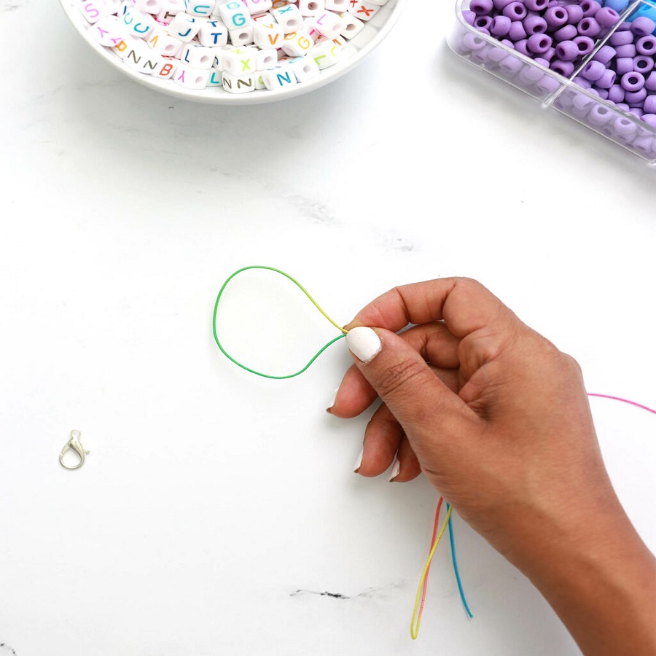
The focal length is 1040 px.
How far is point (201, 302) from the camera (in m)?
0.41
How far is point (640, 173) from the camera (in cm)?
42.6
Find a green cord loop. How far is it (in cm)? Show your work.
Pixel: (305, 293)
Endpoints: (215, 303), (329, 345)
Size in pixels = √((329 − 215)² + (345 − 303)²) = 121 px
Real size ≈ 4.7 cm
Depth = focal length × real size / size in pixels = 1040 × 4.7 / 121 = 40.4 cm
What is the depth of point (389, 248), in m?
0.42
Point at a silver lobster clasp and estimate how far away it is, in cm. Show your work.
Pixel: (73, 447)
Endpoints: (70, 469), (77, 431)
Size in pixels = √((77 − 70)² + (469 − 431)²) = 39 px
Real size ≈ 1.5 cm
Depth = focal length × real size / size in pixels = 1040 × 1.5 / 39 = 40.0 cm
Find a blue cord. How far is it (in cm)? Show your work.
Pixel: (455, 568)
Endpoints: (447, 504), (471, 617)
Size in pixels = √((471 − 447)² + (617 − 504)²) = 116 px
Real size ≈ 4.5 cm
Depth = focal length × real size / size in pixels = 1040 × 4.5 / 116 = 40.3 cm
